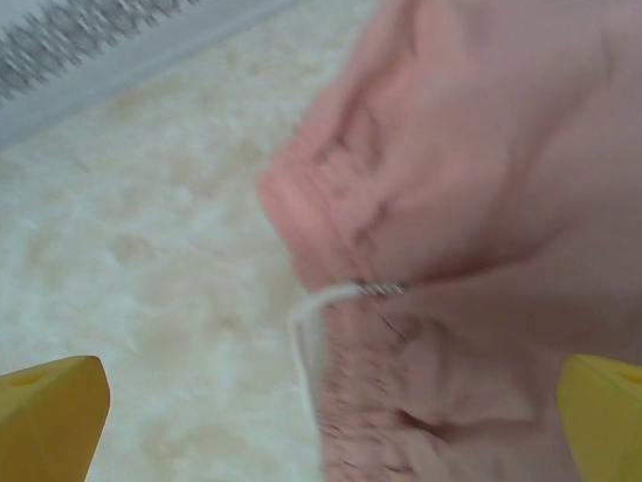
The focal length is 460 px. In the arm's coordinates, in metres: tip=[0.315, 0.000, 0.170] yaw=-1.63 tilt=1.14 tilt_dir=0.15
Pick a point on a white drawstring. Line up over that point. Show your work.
White drawstring: at (303, 330)
Spot straight below the gripper: (476, 471)
Error right in the image ≈ -0.089 m
Error up in the image ≈ 0.082 m
Image right, in the arm's axes = (cos(yaw), sin(yaw)) = (cos(-1.63), sin(-1.63)) = (-0.059, -0.998)
Image up, in the arm's axes = (-sin(yaw), cos(yaw)) = (0.998, -0.059)
Move = error right × image right + error up × image up = -0.089 × (-0.059, -0.998) + 0.082 × (0.998, -0.059) = (0.087, 0.084) m
New position = tip + move = (0.315, 0.000) + (0.087, 0.084) = (0.402, 0.084) m
Distance to move = √(0.087² + 0.084²) = 0.121 m
Lined up before the move (within 0.02 m)? 0.121 ≥ 0.02, so no
